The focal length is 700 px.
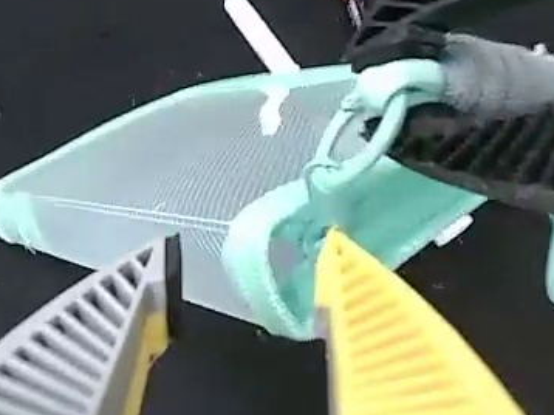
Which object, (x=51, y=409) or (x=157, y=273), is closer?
(x=51, y=409)

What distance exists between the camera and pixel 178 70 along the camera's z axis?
1.164 feet

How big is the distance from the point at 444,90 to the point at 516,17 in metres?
0.298

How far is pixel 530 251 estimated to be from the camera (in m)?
0.351

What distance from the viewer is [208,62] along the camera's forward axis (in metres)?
0.360

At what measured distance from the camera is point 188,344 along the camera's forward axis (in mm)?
305

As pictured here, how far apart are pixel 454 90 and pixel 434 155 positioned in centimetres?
1.4

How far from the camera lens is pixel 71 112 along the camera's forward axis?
13.23 inches

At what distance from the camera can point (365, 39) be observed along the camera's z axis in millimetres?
152

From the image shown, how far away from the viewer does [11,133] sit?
12.86 inches

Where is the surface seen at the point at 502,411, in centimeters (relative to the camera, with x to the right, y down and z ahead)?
(2.7, 2.4, 9.1)

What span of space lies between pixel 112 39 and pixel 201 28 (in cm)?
4.8

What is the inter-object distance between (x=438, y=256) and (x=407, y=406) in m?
0.255

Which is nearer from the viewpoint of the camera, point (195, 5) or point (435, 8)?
point (435, 8)

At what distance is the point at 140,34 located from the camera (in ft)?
1.179

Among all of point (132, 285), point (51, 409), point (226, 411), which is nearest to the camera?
point (51, 409)

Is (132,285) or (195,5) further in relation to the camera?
(195,5)

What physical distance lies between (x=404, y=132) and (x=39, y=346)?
8.4 centimetres

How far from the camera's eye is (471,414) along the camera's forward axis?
9.2 cm

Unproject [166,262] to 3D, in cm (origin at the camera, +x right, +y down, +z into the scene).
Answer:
(-2.0, 1.0, 12.4)

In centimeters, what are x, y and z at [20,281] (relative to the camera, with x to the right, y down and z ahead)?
(-11.1, 3.2, 30.1)

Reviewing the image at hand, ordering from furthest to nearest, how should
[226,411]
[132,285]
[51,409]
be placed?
[226,411] → [132,285] → [51,409]

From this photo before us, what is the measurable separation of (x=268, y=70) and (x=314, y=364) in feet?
0.487
